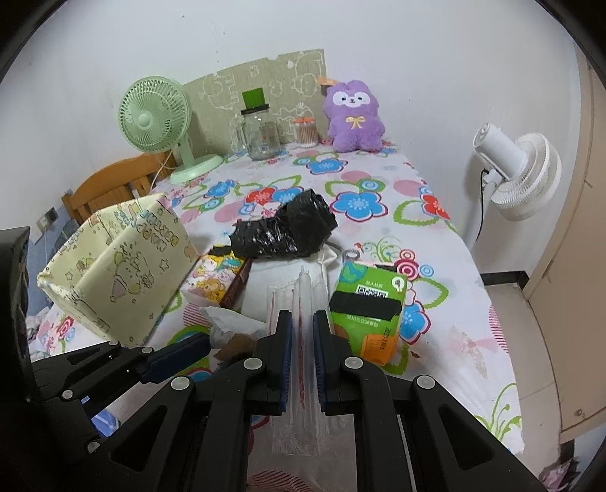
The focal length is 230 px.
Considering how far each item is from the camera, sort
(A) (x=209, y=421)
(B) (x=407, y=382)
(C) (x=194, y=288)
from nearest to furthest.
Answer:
(A) (x=209, y=421), (B) (x=407, y=382), (C) (x=194, y=288)

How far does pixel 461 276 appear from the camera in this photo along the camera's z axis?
196 mm

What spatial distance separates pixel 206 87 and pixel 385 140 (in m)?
0.560

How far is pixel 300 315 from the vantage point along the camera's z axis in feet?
0.428

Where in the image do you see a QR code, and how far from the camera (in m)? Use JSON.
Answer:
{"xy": [370, 292], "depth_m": 0.165}

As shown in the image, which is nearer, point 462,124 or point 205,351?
point 205,351

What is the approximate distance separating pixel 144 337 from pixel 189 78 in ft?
2.438

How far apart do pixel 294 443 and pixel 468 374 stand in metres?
0.134

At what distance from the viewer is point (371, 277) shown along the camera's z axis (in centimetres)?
17.3

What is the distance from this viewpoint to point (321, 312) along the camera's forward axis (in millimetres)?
119

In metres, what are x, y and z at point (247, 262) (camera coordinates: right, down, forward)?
(-0.055, 0.003, 0.236)

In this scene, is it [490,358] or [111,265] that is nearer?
[490,358]

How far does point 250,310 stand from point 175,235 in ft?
0.426

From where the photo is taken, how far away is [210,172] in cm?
56.7

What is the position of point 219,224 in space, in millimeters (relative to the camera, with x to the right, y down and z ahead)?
(-124, -53, 341)

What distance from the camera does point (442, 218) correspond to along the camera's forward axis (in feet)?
0.882

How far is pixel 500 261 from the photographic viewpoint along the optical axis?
845 millimetres

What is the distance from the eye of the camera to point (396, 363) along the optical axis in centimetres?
15.1
